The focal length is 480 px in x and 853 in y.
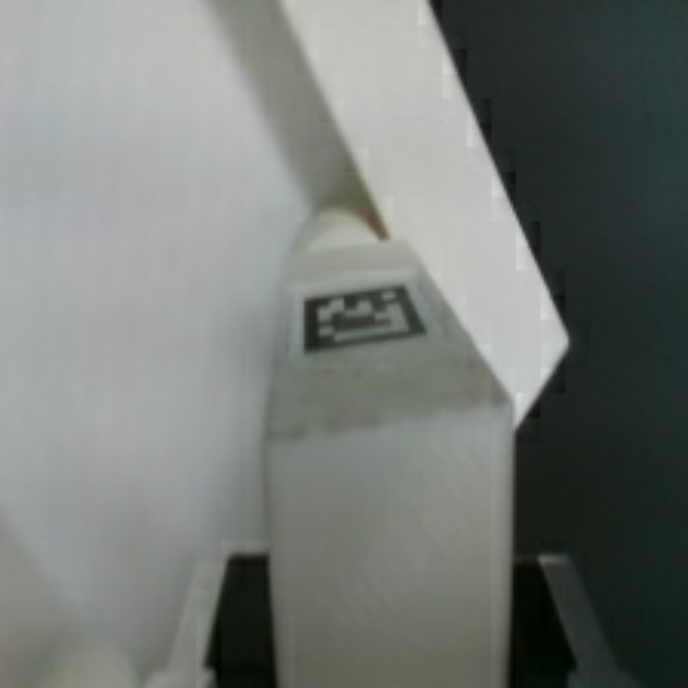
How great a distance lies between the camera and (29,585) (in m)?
0.158

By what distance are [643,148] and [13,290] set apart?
199 millimetres

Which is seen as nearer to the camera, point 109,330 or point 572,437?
point 109,330

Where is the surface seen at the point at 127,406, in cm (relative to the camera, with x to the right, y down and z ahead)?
(-7.0, 1.2, 15.3)

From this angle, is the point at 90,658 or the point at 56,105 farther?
the point at 90,658

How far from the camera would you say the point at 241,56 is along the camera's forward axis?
0.141 metres

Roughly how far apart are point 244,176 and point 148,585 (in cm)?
8.3

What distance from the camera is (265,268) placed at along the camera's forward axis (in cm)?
15.1

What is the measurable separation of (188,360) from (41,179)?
5.0 cm

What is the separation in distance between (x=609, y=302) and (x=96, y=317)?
6.55 inches

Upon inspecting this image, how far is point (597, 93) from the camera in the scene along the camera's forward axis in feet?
0.511

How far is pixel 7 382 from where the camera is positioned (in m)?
0.148

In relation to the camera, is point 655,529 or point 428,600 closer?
point 428,600

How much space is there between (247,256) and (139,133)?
0.036 m

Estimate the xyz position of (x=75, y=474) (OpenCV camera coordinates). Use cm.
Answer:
(-8.7, 2.4, 15.5)

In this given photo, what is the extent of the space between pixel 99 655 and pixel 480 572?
146 millimetres

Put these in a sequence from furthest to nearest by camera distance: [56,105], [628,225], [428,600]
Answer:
[628,225]
[56,105]
[428,600]

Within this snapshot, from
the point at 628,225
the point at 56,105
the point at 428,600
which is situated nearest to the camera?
the point at 428,600

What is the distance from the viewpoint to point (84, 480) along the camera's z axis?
0.155m

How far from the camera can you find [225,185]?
14.6 cm

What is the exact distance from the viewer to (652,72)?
15.7cm

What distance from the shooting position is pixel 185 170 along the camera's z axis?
0.145m

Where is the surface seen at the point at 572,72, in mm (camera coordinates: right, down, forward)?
(71, -47, 154)
